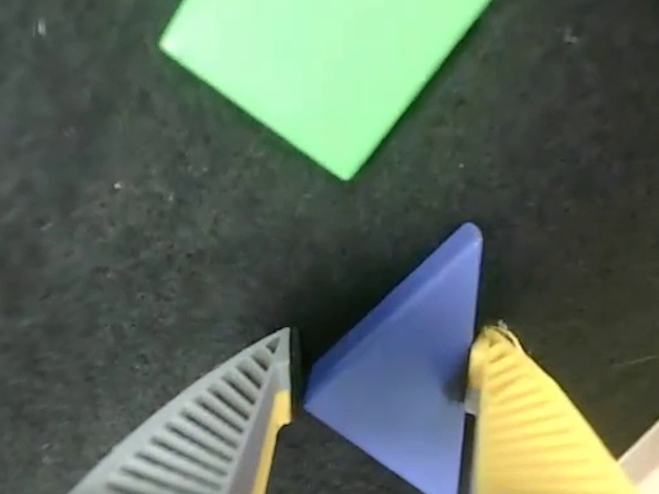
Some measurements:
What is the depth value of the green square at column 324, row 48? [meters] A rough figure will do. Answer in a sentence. From the lens, the green square at column 324, row 48 is about 0.08 m away.
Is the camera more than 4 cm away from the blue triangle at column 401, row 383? yes
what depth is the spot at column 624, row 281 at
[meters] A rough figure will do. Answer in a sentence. The spot at column 624, row 281 is at a depth of 0.11 m.
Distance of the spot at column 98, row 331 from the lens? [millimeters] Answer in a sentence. Seen from the camera, the spot at column 98, row 331 lies at a depth of 111 mm.
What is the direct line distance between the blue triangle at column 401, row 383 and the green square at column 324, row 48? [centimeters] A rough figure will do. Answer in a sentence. Going straight from the blue triangle at column 401, row 383 to the green square at column 324, row 48 covers 6 cm.
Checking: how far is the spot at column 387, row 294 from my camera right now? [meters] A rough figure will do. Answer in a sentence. Along the camera's viewing axis, the spot at column 387, row 294 is 0.11 m out.
